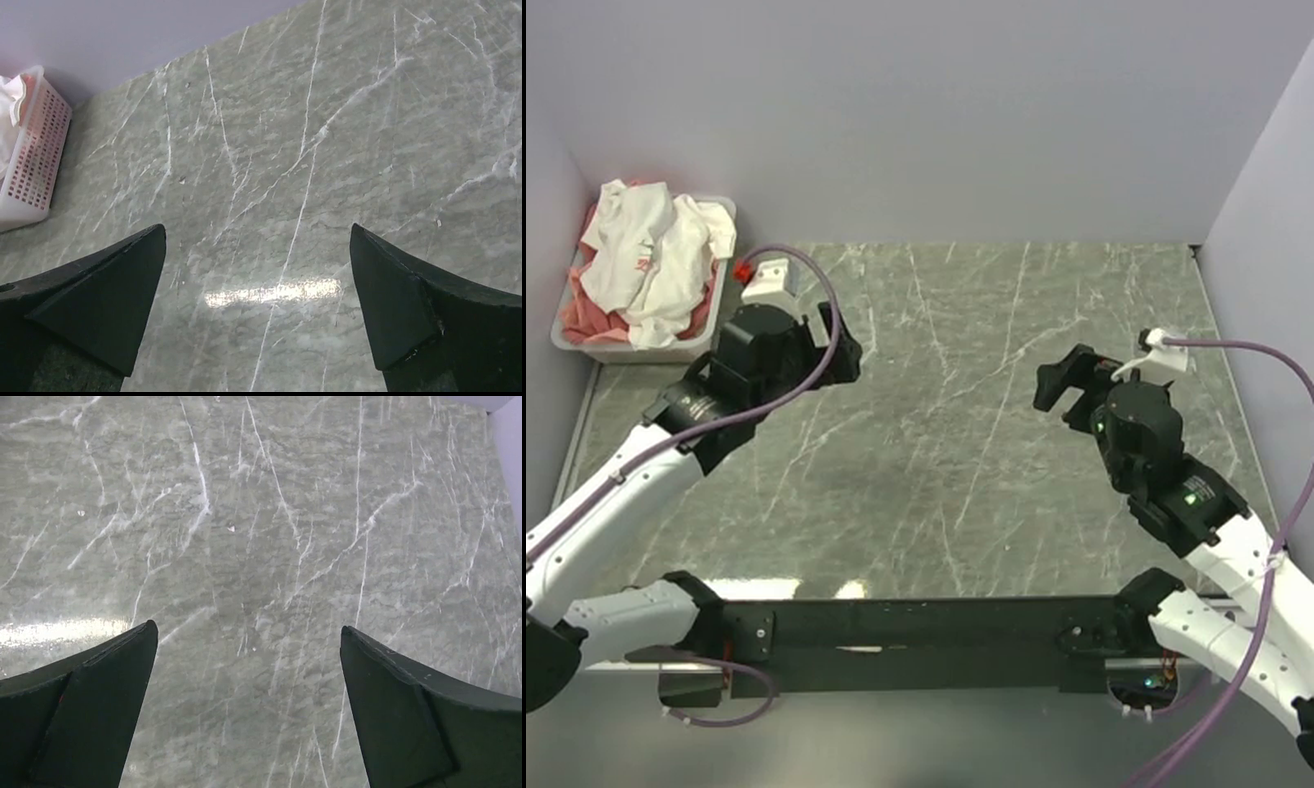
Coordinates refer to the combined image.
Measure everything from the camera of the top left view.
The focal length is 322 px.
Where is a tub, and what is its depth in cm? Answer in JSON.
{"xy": [33, 158], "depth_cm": 60.6}
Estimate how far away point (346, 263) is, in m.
0.362
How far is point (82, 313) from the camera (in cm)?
8.4
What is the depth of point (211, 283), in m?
0.424
